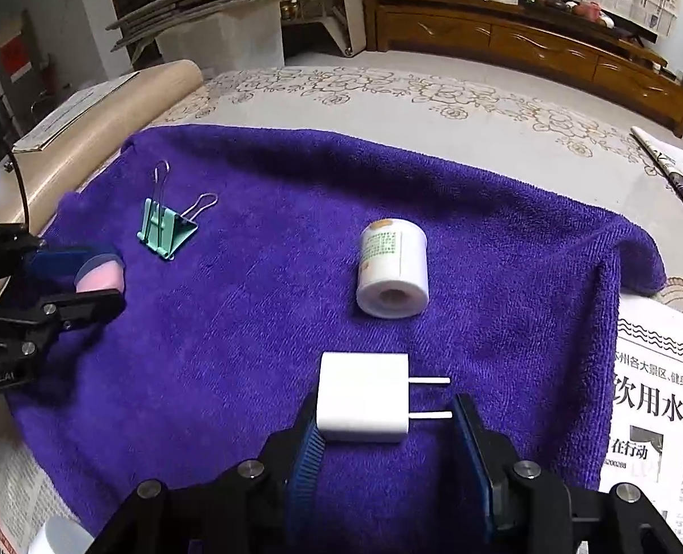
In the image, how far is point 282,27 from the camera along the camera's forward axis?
1.721m

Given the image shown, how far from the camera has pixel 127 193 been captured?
9.00 inches

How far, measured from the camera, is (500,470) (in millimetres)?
66

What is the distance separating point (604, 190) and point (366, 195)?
17.6 cm

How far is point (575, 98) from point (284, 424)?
1.829 metres

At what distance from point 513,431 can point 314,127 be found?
259 mm

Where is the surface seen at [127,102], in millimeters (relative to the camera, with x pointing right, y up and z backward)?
(-272, 221, -334)

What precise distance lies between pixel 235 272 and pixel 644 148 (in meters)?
0.383

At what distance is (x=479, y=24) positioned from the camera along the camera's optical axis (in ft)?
4.330

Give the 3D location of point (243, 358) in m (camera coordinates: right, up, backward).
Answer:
(-0.043, -0.033, -0.142)

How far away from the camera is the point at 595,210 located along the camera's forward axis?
12.6 cm

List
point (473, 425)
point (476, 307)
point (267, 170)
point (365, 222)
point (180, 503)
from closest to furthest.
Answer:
point (180, 503) < point (473, 425) < point (476, 307) < point (365, 222) < point (267, 170)

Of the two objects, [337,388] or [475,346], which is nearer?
[337,388]

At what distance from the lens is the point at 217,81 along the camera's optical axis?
16.21 inches

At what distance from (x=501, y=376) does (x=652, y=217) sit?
19.2cm

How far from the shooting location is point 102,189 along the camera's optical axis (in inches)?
8.47

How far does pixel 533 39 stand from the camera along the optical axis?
4.073 ft

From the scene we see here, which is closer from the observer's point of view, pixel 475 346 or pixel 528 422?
pixel 528 422

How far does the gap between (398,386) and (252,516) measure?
0.192 feet

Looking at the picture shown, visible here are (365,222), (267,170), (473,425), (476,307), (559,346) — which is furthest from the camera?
(267,170)

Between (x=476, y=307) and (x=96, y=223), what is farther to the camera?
(x=96, y=223)

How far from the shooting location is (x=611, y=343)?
0.092 metres

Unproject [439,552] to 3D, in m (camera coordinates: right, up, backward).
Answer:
(0.030, -0.091, -0.085)
